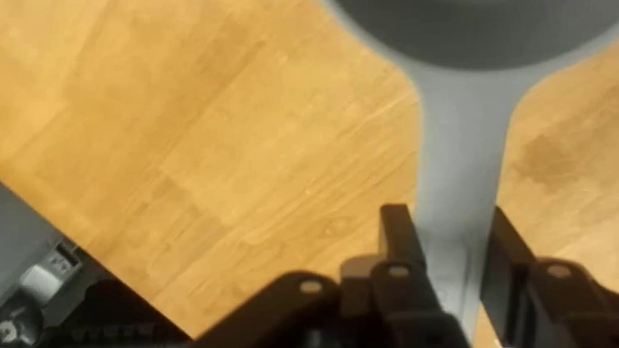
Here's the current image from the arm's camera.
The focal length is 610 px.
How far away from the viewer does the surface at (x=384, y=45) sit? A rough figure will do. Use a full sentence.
Measured from the camera, the surface at (x=384, y=45) is 13 cm away.

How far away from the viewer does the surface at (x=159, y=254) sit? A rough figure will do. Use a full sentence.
Measured from the camera, the surface at (x=159, y=254) is 54 cm away.

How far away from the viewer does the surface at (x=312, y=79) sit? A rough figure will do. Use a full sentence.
Measured from the camera, the surface at (x=312, y=79) is 39 cm away.

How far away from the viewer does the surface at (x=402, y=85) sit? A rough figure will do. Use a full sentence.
Measured from the camera, the surface at (x=402, y=85) is 37 cm away.

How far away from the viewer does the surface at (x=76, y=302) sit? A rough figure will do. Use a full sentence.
Measured from the camera, the surface at (x=76, y=302) is 183 cm away.

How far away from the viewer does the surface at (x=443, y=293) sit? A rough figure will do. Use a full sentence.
Measured from the camera, the surface at (x=443, y=293) is 16 cm away.

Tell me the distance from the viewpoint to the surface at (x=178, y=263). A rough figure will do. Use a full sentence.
Looking through the camera, the surface at (x=178, y=263) is about 54 cm away.

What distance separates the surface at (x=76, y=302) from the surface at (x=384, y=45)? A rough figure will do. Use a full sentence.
The estimated distance from the surface at (x=384, y=45) to the surface at (x=76, y=302) is 189 cm.

